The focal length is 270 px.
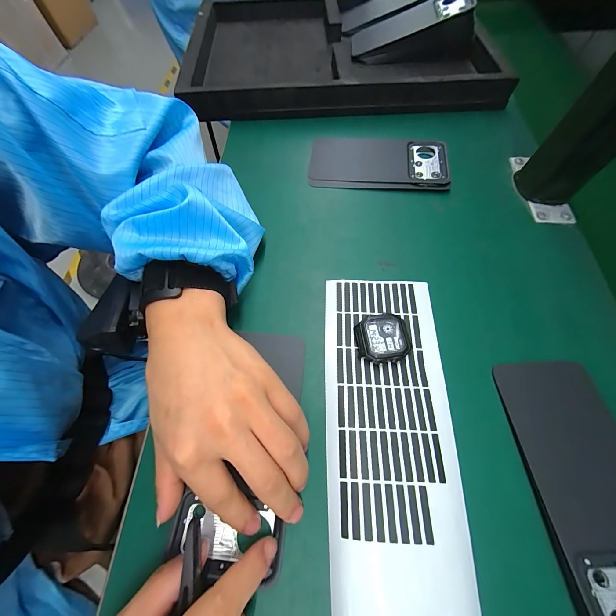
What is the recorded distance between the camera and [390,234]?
282mm

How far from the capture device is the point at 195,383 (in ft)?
0.519

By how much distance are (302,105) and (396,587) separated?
0.472 metres

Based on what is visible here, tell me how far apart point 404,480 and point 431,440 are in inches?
1.33

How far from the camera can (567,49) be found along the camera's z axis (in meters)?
0.564

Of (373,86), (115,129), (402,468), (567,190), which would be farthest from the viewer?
(373,86)

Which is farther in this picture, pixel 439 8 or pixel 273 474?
pixel 439 8

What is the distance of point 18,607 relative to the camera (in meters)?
0.248

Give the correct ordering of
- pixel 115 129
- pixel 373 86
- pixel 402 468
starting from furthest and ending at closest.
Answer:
pixel 373 86 → pixel 115 129 → pixel 402 468

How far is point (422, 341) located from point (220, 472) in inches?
6.94

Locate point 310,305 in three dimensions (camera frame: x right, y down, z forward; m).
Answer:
(0.003, -0.002, 0.248)

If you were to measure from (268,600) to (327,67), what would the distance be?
1.962 feet

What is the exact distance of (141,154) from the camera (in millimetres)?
216

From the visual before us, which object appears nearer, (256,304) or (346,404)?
(346,404)

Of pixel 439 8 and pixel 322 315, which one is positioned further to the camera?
pixel 439 8

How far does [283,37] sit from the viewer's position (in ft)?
1.552

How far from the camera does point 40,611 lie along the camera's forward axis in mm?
254

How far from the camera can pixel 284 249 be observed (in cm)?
27.5

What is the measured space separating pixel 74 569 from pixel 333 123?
0.580 metres

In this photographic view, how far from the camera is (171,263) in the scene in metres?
0.199

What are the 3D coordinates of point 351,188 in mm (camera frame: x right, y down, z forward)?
(50, -136, 308)

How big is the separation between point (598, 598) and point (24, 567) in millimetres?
434

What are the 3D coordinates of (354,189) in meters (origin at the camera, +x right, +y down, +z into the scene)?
(0.053, -0.135, 0.308)
